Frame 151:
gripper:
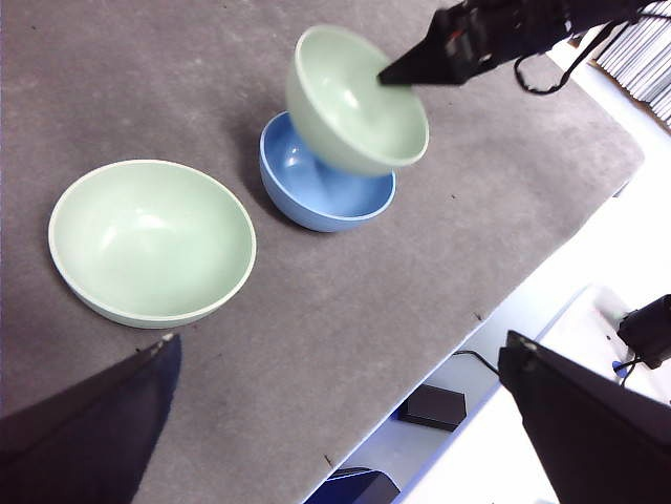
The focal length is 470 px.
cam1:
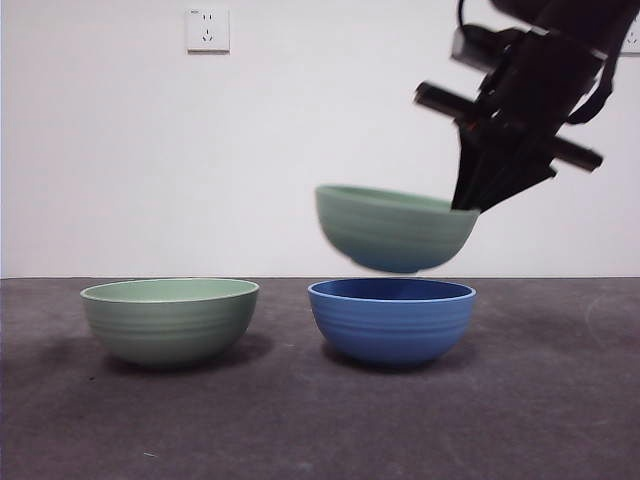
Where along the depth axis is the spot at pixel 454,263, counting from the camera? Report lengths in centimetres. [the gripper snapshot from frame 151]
53.0 centimeters
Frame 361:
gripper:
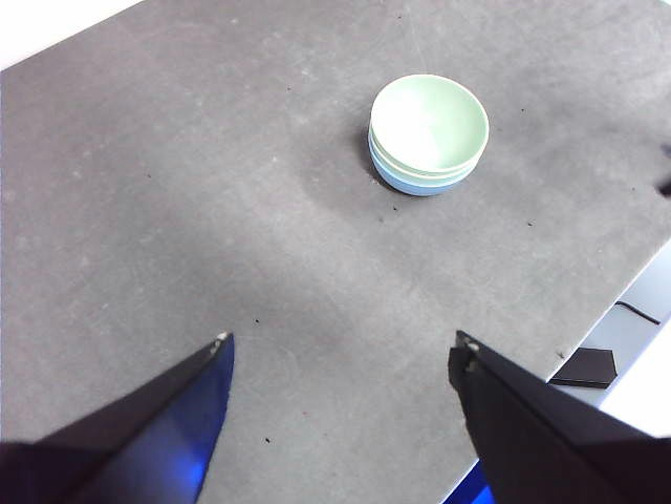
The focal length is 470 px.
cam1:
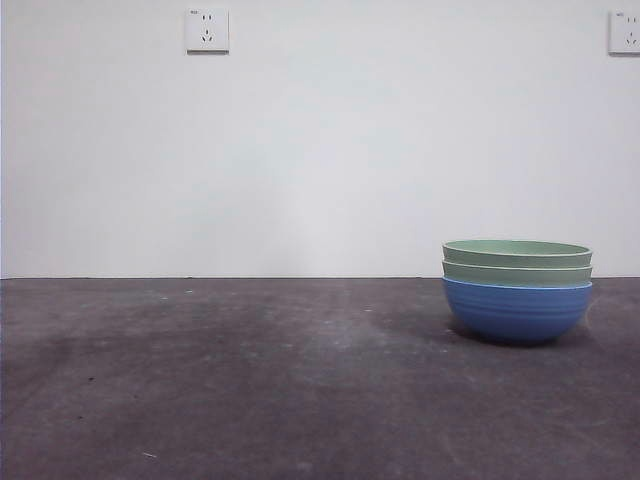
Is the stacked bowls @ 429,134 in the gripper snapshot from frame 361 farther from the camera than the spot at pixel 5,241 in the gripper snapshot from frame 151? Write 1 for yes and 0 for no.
1
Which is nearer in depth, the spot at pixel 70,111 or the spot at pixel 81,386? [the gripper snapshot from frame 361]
the spot at pixel 81,386
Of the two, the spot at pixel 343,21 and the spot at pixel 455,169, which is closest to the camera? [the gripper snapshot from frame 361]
the spot at pixel 455,169
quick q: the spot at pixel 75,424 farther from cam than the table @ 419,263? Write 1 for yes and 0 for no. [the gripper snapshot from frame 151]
0
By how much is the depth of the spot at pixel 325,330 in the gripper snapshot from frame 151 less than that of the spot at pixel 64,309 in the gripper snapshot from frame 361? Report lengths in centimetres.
10.8 centimeters
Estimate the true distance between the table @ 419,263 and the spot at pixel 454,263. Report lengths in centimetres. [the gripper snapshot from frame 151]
4.6 centimeters
